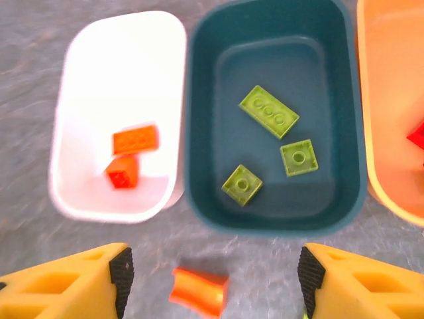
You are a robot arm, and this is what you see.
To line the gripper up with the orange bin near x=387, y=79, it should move 18.9 cm right and 2.6 cm up.
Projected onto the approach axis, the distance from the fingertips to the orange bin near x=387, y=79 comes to 22.0 cm.
